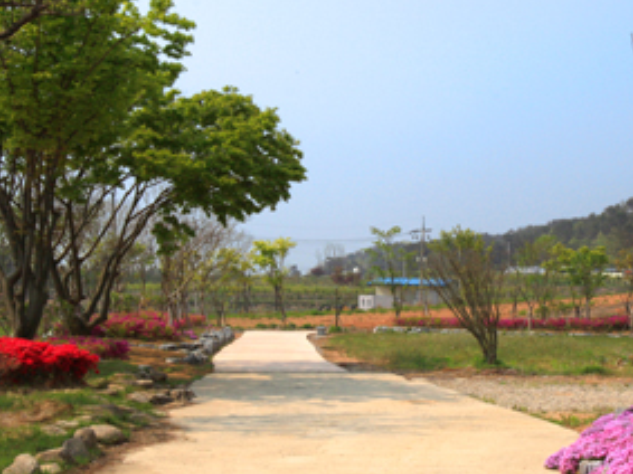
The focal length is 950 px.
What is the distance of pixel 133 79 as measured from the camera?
59.3 feet

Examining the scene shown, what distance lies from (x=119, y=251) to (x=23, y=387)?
10.2m

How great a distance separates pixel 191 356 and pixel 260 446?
11.5 metres

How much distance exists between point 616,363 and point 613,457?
47.3ft

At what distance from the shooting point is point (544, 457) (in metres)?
9.71

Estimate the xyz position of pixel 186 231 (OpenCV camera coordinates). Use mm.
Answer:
(-3287, -152, 25111)

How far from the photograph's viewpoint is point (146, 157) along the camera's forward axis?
20927mm

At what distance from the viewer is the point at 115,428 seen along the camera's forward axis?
1107 centimetres

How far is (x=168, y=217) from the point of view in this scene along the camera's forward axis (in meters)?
24.1

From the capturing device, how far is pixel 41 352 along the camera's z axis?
14.5 m

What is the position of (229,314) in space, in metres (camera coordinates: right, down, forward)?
(-5.13, 4.66, 58.56)

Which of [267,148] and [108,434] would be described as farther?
[267,148]

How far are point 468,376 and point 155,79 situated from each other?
28.9 ft

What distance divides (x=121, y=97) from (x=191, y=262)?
59.2 ft

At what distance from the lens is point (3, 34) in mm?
14790

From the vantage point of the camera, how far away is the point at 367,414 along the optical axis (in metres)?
13.5

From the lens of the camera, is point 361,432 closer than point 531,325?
Yes

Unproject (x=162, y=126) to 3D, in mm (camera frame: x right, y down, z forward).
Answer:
(-3500, -2564, 22424)

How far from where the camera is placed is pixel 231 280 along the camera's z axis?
4229 cm

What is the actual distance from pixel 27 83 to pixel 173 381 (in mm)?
5815

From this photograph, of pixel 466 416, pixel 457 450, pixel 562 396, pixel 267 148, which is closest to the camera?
pixel 457 450

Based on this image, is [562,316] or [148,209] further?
[562,316]

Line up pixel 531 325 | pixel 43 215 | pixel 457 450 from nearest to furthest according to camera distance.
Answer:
pixel 457 450, pixel 43 215, pixel 531 325
